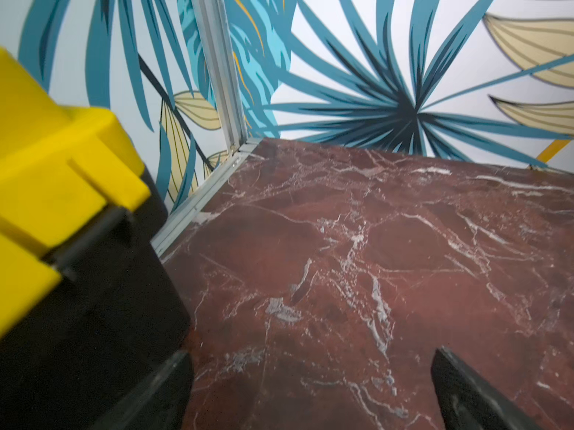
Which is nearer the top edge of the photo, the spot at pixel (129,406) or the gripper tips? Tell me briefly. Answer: The gripper tips are nearer the top of the photo than the spot at pixel (129,406).
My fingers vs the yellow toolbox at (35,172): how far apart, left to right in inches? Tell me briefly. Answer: 3.4 inches left, more or less.
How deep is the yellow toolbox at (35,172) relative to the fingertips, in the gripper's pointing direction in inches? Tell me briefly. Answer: 0.5 inches ahead.
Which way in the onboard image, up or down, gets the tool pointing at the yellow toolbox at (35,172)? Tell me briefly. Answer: The gripper should go up.
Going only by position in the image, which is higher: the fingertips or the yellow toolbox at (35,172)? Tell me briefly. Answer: In the image, the yellow toolbox at (35,172) appears higher than the fingertips.
